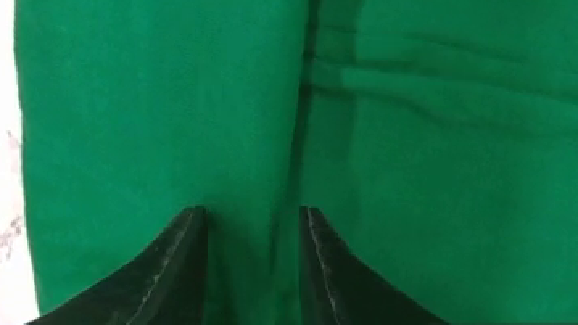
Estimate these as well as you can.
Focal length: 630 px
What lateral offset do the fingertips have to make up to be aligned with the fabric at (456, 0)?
0.050 meters right.
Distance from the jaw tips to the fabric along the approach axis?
~0.042 meters.
